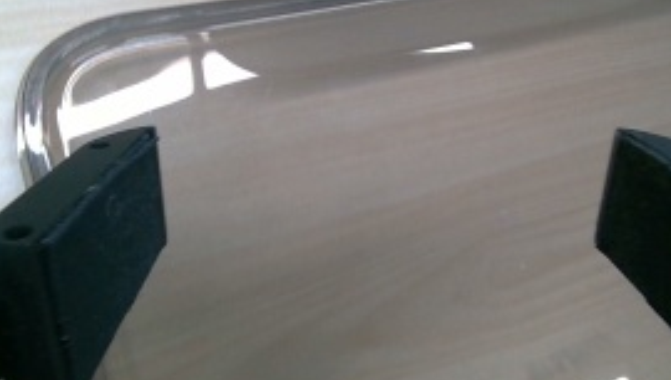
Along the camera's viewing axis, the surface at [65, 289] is 71 mm out.
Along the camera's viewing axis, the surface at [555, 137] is 214 mm out.
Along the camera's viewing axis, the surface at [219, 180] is 172 mm out.
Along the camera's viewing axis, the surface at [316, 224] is 176 mm out.
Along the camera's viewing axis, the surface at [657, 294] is 87 mm out.
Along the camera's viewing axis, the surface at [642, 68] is 243 mm out.
